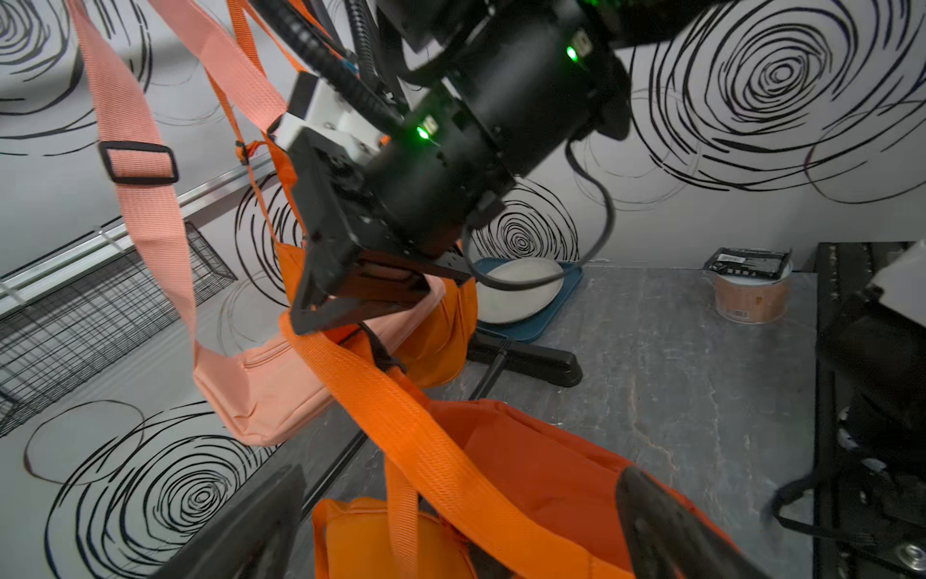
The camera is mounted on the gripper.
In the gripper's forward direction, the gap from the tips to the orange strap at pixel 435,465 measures 5cm.
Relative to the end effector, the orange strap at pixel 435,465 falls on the left.
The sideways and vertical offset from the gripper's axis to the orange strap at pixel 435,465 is 1cm left and 6cm down.
